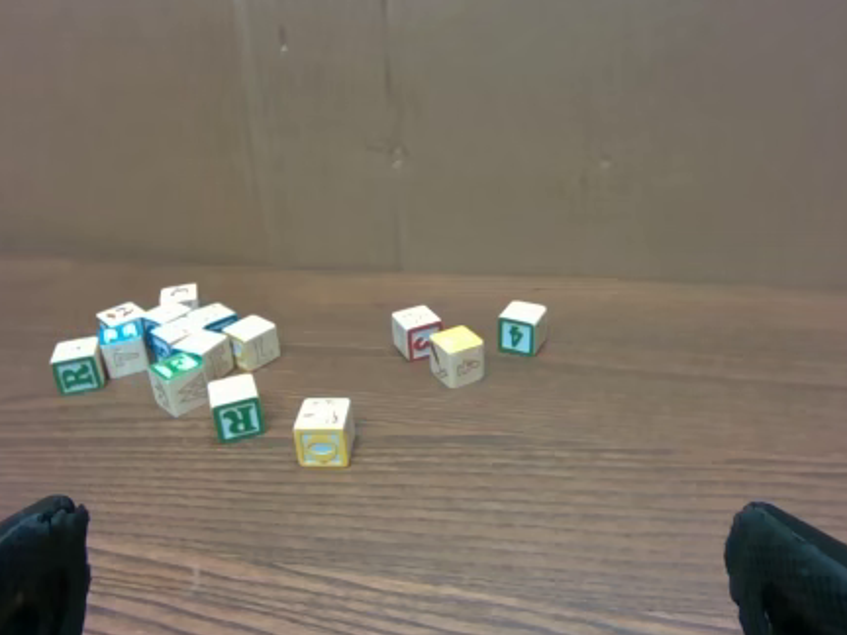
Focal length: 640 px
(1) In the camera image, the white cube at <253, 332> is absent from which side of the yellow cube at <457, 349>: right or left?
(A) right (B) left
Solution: A
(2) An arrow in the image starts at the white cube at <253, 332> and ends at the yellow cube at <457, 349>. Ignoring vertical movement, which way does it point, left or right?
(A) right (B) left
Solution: A
